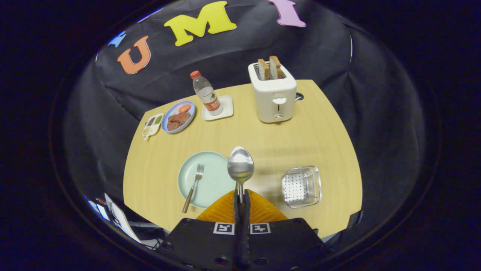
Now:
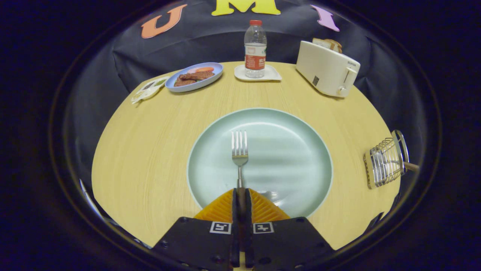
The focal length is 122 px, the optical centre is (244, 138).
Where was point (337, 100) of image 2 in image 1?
[280, 124]
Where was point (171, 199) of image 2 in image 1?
[174, 193]
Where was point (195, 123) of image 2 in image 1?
[181, 156]
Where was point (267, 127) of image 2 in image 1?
[211, 160]
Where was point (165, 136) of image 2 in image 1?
[169, 163]
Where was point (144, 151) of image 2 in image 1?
[160, 172]
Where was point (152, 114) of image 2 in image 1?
[159, 149]
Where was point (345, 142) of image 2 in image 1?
[265, 166]
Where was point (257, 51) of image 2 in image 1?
[206, 99]
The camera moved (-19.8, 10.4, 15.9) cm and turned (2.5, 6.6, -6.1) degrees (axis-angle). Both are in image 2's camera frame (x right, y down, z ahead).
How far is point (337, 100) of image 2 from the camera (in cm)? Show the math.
Match in image 1: (280, 124)
Lens distortion: too large to triangulate
Depth by eye ≈ 27.3 cm
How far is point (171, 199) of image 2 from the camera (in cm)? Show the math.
Match in image 1: (174, 193)
Lens distortion: too large to triangulate
Depth by eye ≈ 13.5 cm
